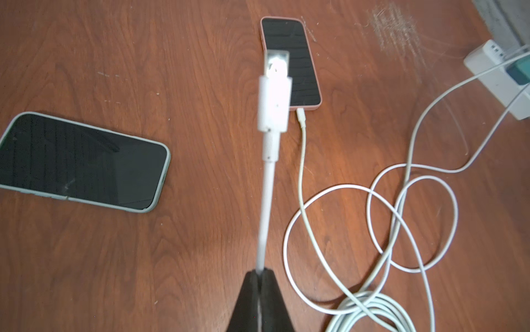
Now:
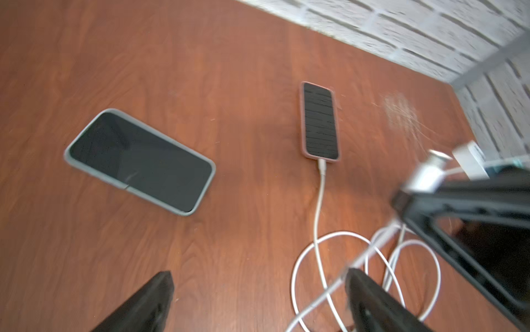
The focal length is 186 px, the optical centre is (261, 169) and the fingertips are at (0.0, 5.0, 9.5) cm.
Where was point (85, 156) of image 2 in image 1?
[10, 174]
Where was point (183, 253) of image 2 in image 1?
[153, 253]
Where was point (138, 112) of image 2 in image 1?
[64, 106]
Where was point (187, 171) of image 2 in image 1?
[137, 162]
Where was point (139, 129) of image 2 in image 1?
[65, 127]
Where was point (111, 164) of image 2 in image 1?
[42, 177]
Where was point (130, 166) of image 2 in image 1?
[66, 174]
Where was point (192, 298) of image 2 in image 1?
[172, 297]
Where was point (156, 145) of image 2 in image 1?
[91, 141]
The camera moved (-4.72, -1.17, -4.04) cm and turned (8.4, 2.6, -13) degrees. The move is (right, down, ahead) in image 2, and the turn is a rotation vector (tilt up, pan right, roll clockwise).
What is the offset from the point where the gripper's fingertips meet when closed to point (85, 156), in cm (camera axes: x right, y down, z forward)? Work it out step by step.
In image 1: (10, 174)
Lens distortion: small
Corrected for the turn = (10, 174) rotated by (-8.4, -2.6, 13) degrees = (-10, 141)
Disparity in x = -10 - 85 = -95 px
Pixels from centre = -10 - 261 = -271 px
Depth = (focal length * move right - pixels from centre * move ahead) / disparity = (186 * (-4.72) - (-271) * (-4.04)) / (-95) = (-877.92 - 1094.84) / (-95) = -1972.76 / (-95) = 20.8 cm
Right of the camera = (x - centre x) * depth / focal length = (85 - 261) * 20.8 / 186 = -19.7 cm
Down from the camera = (y - centre y) * depth / focal length = (156 - 169) * 20.8 / 186 = -1.5 cm
From the fingertips = (right, down, depth) - fingertips = (-19.7, -1.5, 20.8) - (0.0, 5.0, 9.5) = (-19.7, -6.5, 11.3) cm
Would the fingertips close on that exact spot? no
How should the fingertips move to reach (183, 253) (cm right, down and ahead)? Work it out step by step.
In image 1: (153, 253)
Lens distortion: small
Corrected for the turn = (153, 253) rotated by (-8.4, -2.6, 13) degrees = (112, 260)
Disparity in x = 112 - 183 = -71 px
Pixels from centre = 112 - 261 = -149 px
Depth = (focal length * move right - pixels from centre * move ahead) / disparity = (186 * (-4.72) - (-149) * (-4.04)) / (-71) = (-877.92 - 601.96) / (-71) = -1479.88 / (-71) = 20.8 cm
Right of the camera ≈ -8.7 cm
Down from the camera ≈ 8.8 cm
From the fingertips = (right, down, depth) - fingertips = (-8.7, 8.8, 20.8) - (0.0, 5.0, 9.5) = (-8.7, 3.8, 11.3) cm
Would the fingertips close on that exact spot? no
